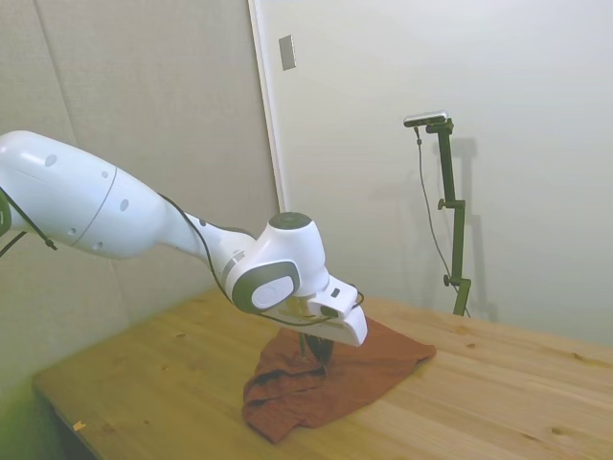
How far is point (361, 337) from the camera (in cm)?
66.8
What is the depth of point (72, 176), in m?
0.409
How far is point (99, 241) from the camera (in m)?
0.439
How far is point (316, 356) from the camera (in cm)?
77.1
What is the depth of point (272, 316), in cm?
75.8
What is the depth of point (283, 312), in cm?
73.9
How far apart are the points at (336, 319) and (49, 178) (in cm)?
46.0
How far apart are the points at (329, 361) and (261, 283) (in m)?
0.291
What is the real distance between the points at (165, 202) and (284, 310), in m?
0.329
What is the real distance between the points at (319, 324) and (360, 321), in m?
0.080
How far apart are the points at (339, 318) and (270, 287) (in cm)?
14.7
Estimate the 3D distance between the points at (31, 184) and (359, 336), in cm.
51.8
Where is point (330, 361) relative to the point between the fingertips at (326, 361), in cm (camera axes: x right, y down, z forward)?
0.9, -0.6, -1.8
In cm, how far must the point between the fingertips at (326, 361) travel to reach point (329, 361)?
2.6
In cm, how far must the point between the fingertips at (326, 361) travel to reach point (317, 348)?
4.8
